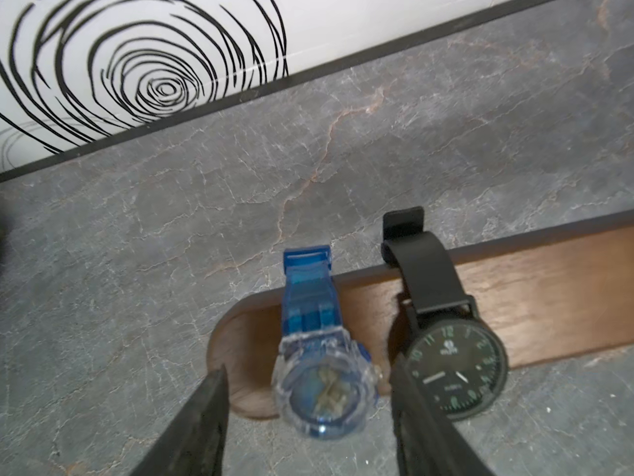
Up/down (gripper camera) from the gripper's centerline to the blue watch @ (x=322, y=389) = down
tool tip to the black watch @ (x=456, y=374) = 6.3 cm
the blue watch @ (x=322, y=389) depth (from camera) = 11.5 cm
the blue watch @ (x=322, y=389) offset from gripper (L/R) = right 0.5 cm
